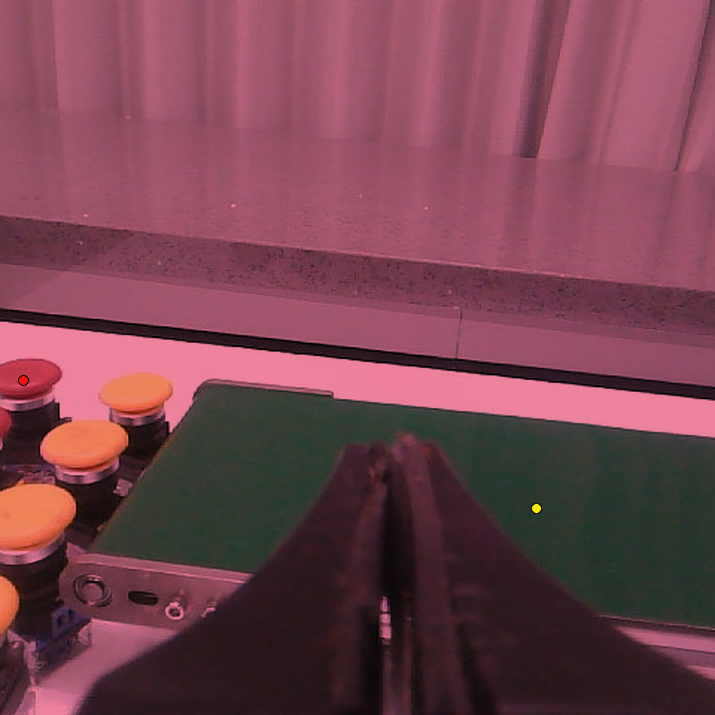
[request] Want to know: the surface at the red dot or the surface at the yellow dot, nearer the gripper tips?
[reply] The surface at the yellow dot
